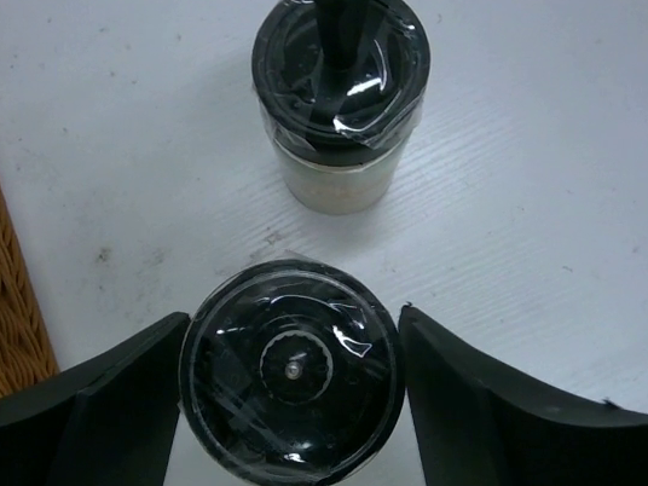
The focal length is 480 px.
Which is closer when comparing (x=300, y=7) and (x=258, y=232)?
(x=300, y=7)

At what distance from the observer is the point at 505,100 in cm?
27.7

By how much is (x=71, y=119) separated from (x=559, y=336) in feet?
1.004

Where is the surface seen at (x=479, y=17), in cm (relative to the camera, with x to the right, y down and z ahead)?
(9.1, -13.2, 28.4)

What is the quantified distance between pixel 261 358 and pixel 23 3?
0.969 ft

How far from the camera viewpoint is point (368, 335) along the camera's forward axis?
132 millimetres

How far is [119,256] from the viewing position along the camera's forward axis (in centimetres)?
26.7

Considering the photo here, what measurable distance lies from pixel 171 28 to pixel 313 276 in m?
0.224

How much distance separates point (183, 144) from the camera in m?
0.276

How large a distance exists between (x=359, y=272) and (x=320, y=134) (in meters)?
0.114

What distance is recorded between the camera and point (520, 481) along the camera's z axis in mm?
61

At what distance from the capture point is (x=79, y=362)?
258 millimetres

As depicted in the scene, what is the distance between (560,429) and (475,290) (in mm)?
217

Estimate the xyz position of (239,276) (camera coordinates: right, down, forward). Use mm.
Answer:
(-24, 10, 135)

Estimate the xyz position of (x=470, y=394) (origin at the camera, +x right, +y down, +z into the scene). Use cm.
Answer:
(2.5, 2.6, 8.1)

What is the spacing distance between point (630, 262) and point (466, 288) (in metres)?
0.093

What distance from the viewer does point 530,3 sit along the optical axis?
0.936ft

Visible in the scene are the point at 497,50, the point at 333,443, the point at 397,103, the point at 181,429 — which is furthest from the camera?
the point at 497,50

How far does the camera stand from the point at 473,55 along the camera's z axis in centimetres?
28.1

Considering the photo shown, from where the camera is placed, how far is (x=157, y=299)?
26.3 centimetres

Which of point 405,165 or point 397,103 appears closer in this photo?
point 397,103

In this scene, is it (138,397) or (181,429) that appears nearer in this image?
(138,397)

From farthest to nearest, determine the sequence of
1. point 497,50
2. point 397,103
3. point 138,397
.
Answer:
1. point 497,50
2. point 397,103
3. point 138,397
